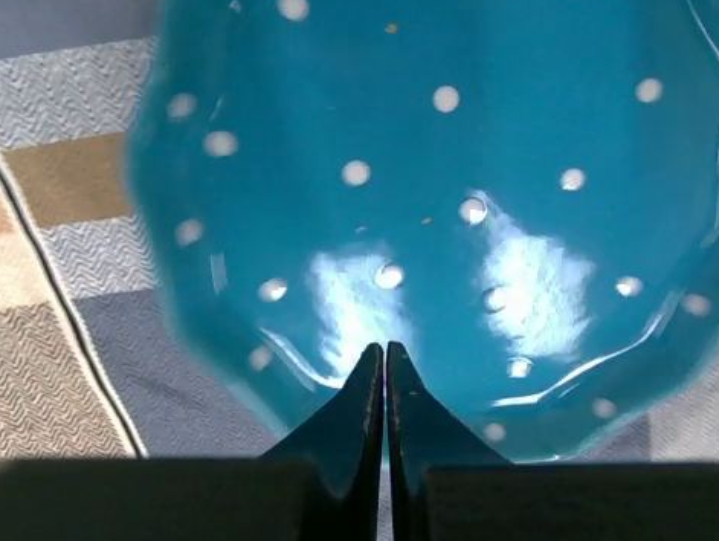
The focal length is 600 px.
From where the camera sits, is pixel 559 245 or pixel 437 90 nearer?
pixel 437 90

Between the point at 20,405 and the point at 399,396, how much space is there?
0.608ft

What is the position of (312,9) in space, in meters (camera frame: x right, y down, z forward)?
(-0.013, -0.070, 0.160)

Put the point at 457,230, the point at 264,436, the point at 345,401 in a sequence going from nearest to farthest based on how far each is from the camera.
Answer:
the point at 345,401, the point at 457,230, the point at 264,436

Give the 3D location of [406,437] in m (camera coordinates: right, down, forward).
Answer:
(0.007, 0.024, 0.086)

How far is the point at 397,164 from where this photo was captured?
0.177 metres

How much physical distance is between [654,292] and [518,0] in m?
0.106

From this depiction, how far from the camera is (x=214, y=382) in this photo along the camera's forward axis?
0.220 metres

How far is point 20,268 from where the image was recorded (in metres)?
0.204

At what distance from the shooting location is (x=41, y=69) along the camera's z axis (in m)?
0.176

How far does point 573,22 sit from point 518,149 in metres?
0.037

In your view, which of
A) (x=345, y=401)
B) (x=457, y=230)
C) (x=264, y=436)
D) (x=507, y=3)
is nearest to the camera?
(x=345, y=401)

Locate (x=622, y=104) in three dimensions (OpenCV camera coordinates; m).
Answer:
(0.076, -0.048, 0.170)

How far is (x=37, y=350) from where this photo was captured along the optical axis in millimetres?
219

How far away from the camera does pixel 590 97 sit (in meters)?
0.169

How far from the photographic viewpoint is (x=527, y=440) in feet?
0.682

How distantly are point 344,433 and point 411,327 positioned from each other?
0.113 metres

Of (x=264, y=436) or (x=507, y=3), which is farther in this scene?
(x=264, y=436)

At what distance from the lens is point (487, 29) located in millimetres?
162

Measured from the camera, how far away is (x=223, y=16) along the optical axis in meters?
0.162

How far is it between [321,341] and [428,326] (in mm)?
37

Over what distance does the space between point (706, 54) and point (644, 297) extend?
7.8cm

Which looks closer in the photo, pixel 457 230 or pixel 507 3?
pixel 507 3
